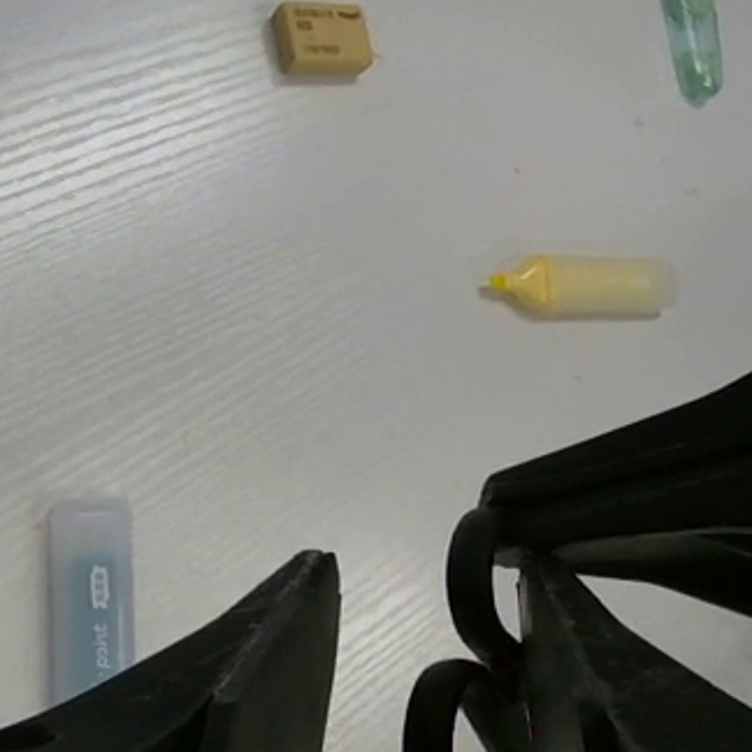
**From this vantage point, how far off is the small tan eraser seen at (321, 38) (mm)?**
Estimated at 321 mm.

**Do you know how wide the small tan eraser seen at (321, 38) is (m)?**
0.033 m

